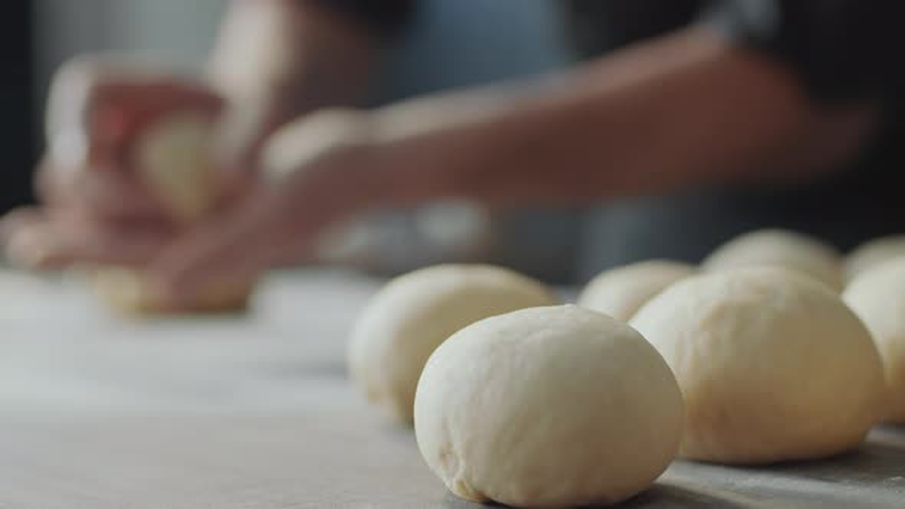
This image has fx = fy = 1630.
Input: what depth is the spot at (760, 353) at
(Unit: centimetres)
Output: 54.9 cm
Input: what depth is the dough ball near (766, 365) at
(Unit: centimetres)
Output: 54.8 cm
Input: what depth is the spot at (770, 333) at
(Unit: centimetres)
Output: 55.1 cm
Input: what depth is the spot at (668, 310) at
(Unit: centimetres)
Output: 56.7 cm
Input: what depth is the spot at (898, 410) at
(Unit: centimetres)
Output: 58.9 cm
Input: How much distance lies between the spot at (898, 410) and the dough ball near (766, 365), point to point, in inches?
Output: 2.8 in
